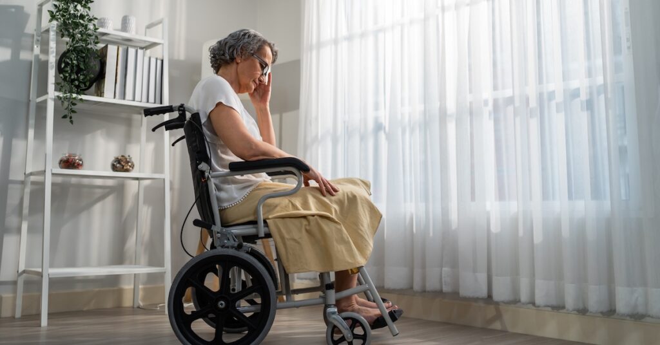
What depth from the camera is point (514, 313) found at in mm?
2287

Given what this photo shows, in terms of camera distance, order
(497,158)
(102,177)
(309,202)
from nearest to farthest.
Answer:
(309,202)
(497,158)
(102,177)

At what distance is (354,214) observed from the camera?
6.05 feet

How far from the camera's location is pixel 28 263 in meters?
2.79

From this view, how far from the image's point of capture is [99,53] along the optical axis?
289 cm

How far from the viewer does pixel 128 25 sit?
3008 millimetres

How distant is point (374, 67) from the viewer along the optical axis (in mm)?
2900

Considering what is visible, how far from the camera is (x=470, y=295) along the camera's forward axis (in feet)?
7.53

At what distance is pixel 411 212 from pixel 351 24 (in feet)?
3.55

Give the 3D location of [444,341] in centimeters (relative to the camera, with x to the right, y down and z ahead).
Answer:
(41, 61, 208)

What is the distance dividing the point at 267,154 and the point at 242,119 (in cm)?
21

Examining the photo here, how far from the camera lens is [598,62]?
2.01 metres

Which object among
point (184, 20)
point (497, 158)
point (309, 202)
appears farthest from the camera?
point (184, 20)

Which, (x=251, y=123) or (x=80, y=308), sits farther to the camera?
(x=80, y=308)

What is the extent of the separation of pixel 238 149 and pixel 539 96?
1.15m

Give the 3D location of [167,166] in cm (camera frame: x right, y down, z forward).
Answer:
(-85, -3, 300)

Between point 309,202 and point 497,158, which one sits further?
point 497,158

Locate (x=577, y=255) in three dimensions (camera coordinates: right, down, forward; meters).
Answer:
(0.86, 0.29, 2.01)

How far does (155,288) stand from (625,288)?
2.37 metres

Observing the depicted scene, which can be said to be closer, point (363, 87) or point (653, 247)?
point (653, 247)

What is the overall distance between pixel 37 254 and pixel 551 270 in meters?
2.34

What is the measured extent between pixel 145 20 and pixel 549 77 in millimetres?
2278

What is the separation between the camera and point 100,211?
3064 millimetres
